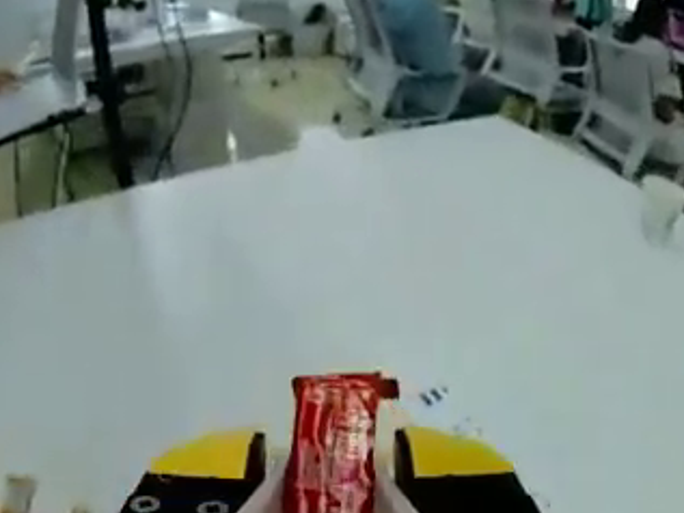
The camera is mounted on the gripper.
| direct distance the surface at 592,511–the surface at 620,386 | 56 mm |
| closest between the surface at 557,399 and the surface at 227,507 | the surface at 227,507 |
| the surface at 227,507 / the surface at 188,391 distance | 89 mm |
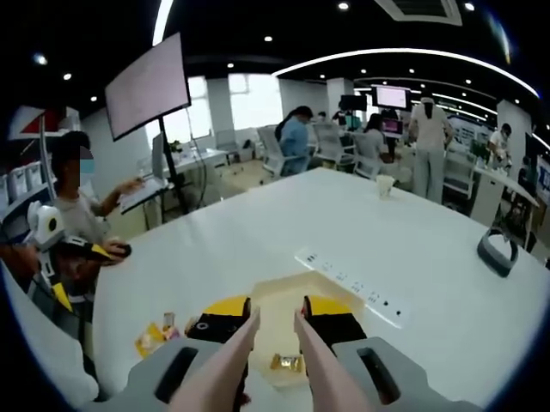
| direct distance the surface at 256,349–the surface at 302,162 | 1876 mm |
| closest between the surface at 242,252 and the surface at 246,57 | the surface at 242,252 |
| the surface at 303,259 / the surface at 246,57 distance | 4631 mm |
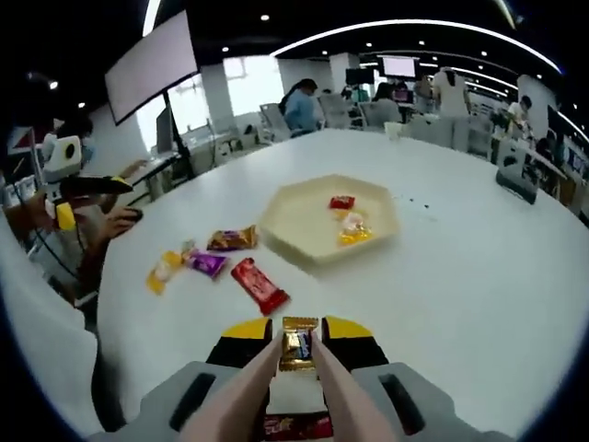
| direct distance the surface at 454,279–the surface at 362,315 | 122 mm |
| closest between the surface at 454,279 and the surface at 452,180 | the surface at 454,279 |
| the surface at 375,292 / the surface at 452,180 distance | 388 mm |
